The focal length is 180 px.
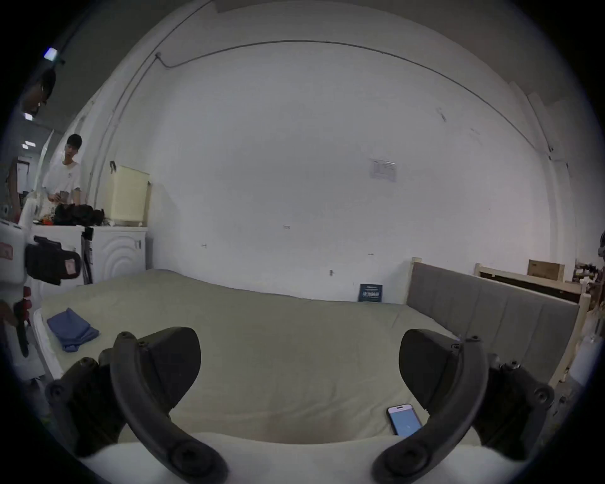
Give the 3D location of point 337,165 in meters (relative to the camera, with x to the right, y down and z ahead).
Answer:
(0.252, -0.550, 1.200)

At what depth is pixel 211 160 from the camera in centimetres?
122.5

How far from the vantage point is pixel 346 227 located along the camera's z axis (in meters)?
1.209

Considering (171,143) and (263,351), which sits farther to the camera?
(171,143)

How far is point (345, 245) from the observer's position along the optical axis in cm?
121.1

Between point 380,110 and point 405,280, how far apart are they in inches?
56.06

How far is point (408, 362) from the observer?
68mm

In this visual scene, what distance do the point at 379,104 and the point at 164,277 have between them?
7.290ft

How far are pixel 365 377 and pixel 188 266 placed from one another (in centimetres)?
140.7

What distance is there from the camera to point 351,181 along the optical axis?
1.201 metres

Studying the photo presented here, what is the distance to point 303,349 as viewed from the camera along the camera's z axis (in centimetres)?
56.6

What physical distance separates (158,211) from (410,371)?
1.845 meters

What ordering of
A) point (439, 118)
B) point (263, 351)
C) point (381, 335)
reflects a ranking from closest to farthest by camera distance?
point (263, 351) → point (381, 335) → point (439, 118)

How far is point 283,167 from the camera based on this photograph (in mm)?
1210

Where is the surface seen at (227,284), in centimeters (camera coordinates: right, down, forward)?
(-55.8, 31.1, 123.8)

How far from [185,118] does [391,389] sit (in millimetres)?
2288

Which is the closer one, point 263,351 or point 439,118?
point 263,351

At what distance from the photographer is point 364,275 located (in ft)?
3.957

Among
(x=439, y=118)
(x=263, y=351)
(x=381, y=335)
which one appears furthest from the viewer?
(x=439, y=118)

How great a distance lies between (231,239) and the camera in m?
1.236

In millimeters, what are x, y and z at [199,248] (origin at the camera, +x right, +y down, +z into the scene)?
(-799, 50, 1249)

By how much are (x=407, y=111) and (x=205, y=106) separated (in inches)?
73.73

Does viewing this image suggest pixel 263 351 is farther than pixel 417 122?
No
